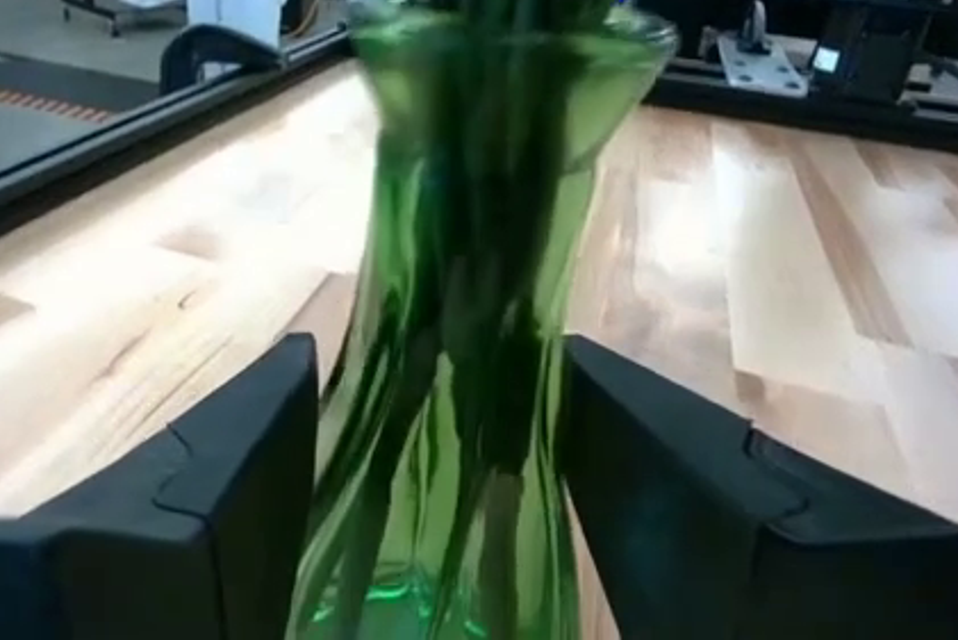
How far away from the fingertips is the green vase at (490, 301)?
2.4 centimeters

